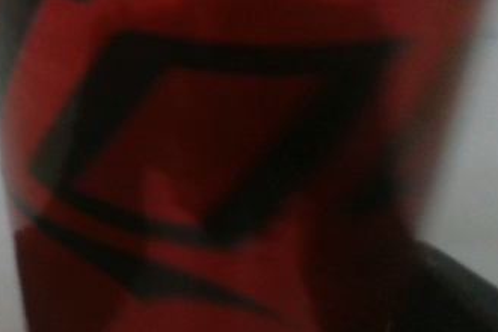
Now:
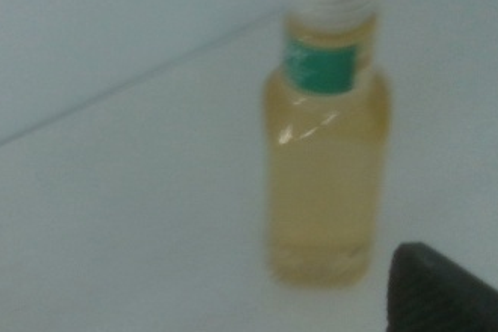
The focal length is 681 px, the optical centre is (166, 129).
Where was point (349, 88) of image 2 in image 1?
out of view
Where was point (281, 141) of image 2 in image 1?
out of view
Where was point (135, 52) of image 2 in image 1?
out of view
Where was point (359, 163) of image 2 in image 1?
out of view
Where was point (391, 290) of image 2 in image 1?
on the gripper
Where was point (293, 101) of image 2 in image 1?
out of view
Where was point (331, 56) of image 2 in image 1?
out of view
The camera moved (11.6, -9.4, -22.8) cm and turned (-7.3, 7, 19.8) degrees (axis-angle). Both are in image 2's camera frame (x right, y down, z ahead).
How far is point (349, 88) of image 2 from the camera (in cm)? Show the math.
Match in image 1: out of view, so can't triangulate
Depth by eye ≈ 31.3 cm
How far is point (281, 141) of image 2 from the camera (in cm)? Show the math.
Match in image 1: out of view, so can't triangulate
Depth by eye ≈ 33.5 cm
